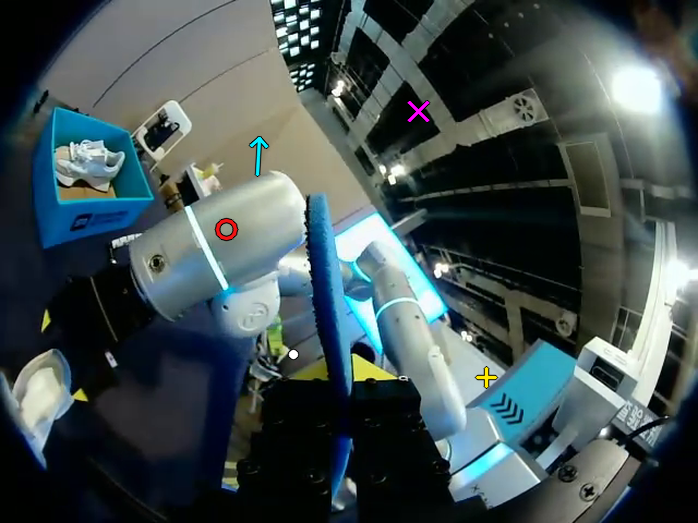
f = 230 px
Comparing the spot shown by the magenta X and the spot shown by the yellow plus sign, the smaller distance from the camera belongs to the spot shown by the yellow plus sign.
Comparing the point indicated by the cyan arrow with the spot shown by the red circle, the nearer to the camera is the spot shown by the red circle.
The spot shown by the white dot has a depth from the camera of 2.1 metres.
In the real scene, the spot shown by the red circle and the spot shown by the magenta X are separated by 6.1 metres, point to point.
